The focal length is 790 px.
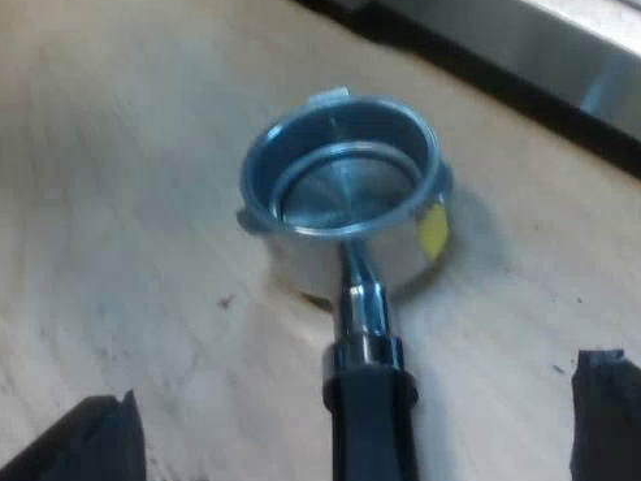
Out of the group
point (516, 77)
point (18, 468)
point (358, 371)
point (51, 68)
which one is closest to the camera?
point (18, 468)

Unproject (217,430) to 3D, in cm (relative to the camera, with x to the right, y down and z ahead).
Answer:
(-3.0, 5.5, 23.0)

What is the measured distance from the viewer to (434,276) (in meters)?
0.251

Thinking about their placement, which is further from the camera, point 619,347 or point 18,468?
point 619,347

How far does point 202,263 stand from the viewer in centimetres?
26.6

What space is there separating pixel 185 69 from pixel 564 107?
15.2 centimetres

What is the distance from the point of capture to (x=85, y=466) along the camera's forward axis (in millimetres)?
91

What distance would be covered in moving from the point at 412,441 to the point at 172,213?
127 millimetres

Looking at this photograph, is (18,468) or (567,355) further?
(567,355)

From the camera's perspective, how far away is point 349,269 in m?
0.222

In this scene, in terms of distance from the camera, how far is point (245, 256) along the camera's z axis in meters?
0.266

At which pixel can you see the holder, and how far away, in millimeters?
(343,195), 250 millimeters

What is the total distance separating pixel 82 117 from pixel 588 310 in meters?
0.203

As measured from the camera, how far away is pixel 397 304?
0.809ft

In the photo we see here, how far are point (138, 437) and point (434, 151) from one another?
0.141 metres

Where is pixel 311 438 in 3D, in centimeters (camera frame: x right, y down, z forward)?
(-0.3, 5.6, 22.4)

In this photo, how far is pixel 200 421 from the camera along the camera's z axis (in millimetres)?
232

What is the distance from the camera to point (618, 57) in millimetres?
231
